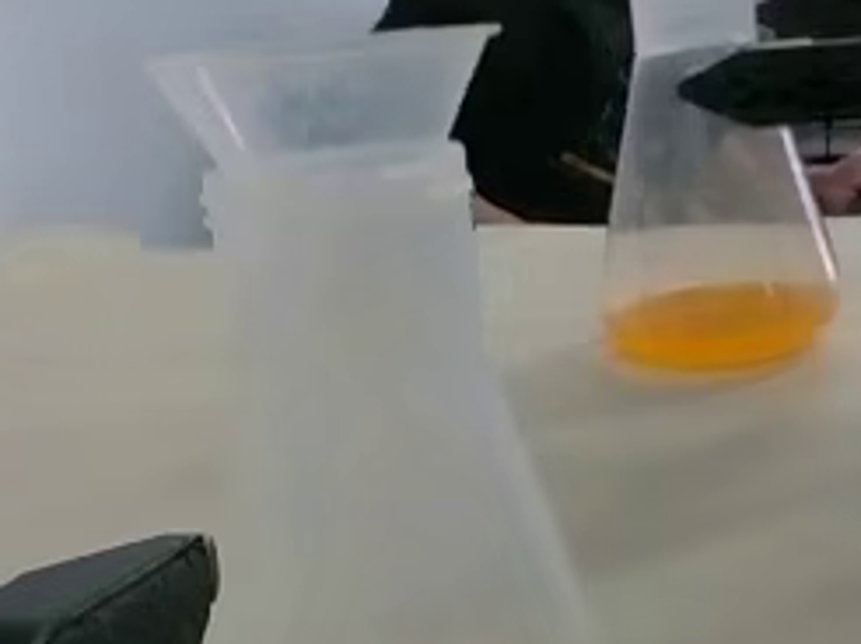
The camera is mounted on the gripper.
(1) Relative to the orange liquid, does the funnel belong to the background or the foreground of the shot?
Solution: the foreground
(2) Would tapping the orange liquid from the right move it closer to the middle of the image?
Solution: yes
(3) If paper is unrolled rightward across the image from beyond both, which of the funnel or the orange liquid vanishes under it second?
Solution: the orange liquid
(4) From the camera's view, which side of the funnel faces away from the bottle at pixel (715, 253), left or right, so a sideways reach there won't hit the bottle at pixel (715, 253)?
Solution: left
